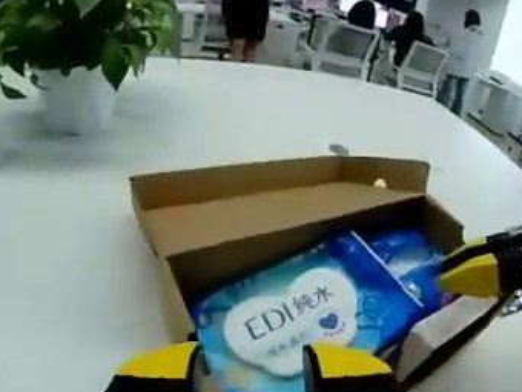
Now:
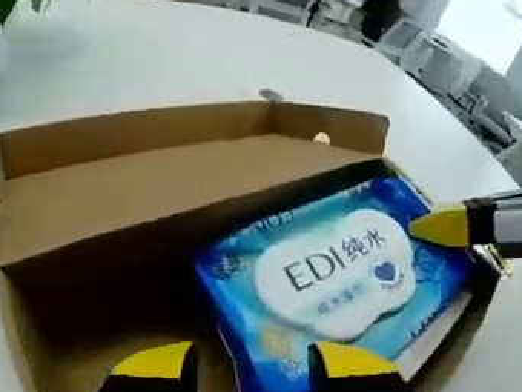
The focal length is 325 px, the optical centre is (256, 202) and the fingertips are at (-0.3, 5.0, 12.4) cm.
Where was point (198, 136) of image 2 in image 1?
[287, 183]
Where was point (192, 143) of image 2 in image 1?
[281, 189]
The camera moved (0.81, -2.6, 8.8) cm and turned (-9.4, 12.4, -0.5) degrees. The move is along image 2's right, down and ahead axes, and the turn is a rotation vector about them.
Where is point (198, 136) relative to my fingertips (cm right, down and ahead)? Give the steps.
In image 1: (287, 183)
Lens distortion: too large to triangulate
Depth by eye ≈ 32.5 cm
Right of the camera ≈ -5.9 cm
Down from the camera ≈ -6.8 cm
From the fingertips = (right, down, depth) - fingertips = (-5.9, -6.8, 32.5) - (-0.3, 5.0, 12.4) = (-5.6, -11.8, 20.1) cm
Between the fingers? no
